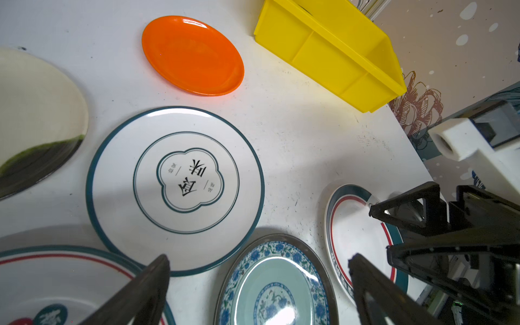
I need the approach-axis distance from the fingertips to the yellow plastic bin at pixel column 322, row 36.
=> 13.7 in
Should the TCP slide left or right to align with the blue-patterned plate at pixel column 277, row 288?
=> right
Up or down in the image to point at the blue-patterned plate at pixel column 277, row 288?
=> down
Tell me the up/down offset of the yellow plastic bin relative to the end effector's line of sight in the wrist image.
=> up: 4.9 in
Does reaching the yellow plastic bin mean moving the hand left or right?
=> right
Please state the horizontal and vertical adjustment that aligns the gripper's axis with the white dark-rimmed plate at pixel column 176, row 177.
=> left: 3.8 in, down: 1.0 in
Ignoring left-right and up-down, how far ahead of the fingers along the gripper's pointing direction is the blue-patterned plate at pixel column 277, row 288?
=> 2.5 in
